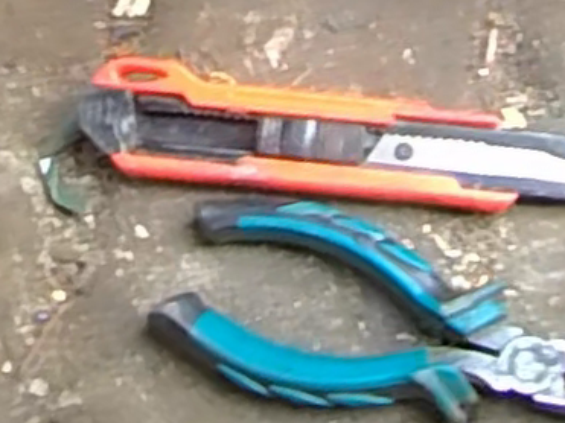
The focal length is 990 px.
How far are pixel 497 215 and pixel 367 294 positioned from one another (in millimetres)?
47

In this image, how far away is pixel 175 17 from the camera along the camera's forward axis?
13.15 inches

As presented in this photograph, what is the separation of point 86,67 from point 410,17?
108 millimetres

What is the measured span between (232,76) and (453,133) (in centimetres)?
7.7

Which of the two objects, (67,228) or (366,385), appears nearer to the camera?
(366,385)

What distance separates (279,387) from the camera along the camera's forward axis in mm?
276

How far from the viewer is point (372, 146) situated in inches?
11.80

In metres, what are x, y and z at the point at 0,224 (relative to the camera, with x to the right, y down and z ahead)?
(-0.088, 0.004, 0.317)

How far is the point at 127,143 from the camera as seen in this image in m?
0.306

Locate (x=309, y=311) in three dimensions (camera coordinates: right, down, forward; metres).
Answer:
(0.008, 0.030, 0.299)

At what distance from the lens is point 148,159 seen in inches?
12.04

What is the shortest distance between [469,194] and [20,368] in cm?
14.5

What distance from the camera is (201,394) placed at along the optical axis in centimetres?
29.5

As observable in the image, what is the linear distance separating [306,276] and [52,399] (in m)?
0.084

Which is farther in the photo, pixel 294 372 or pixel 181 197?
pixel 181 197

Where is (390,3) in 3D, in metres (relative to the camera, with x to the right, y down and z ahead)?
(0.036, -0.069, 0.325)

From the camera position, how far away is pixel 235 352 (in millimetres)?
279

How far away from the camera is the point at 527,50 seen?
12.43 inches

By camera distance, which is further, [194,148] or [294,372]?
[194,148]

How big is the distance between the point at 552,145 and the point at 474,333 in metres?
0.064

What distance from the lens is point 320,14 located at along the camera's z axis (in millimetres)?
327
